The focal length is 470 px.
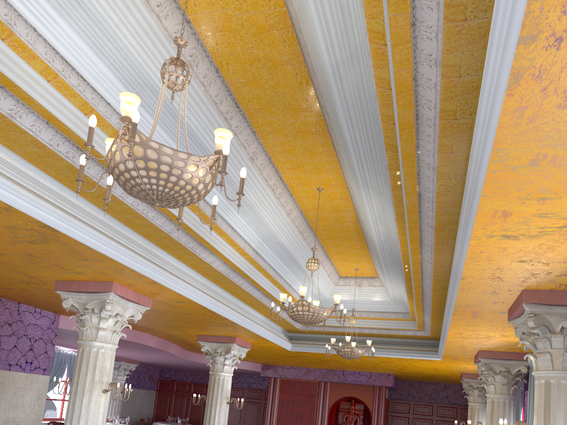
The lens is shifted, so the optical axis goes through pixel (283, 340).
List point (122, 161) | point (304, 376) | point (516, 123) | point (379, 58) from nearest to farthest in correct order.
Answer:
point (516, 123) < point (122, 161) < point (379, 58) < point (304, 376)

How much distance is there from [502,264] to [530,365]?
18.4 ft

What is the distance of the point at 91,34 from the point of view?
3771 millimetres

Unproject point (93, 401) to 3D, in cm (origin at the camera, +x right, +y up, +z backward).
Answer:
(-286, -93, -715)

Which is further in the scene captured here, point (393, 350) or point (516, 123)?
point (393, 350)

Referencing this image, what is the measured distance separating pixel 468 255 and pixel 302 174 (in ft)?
10.2

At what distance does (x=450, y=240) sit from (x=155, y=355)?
38.8ft

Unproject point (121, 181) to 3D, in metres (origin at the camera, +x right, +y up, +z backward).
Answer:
(-1.01, 0.98, -2.95)

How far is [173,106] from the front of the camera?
4624 mm

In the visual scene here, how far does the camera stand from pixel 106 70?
13.5 feet

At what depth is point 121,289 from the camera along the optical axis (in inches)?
281

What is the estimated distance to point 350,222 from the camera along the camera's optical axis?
820cm

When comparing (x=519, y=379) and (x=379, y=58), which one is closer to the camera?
(x=379, y=58)

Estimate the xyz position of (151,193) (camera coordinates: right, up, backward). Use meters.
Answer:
(-0.82, 0.90, -2.94)

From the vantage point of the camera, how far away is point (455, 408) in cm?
1822

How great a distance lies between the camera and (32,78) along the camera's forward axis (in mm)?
3743

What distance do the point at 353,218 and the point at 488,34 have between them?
545 centimetres

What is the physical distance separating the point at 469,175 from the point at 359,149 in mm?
2099

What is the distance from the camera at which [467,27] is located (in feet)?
8.47

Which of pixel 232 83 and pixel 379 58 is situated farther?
pixel 232 83

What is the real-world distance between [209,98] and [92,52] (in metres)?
1.27

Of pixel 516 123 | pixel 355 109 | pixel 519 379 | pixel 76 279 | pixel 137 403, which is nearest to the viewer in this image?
pixel 516 123

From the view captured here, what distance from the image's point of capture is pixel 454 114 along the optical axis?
332cm
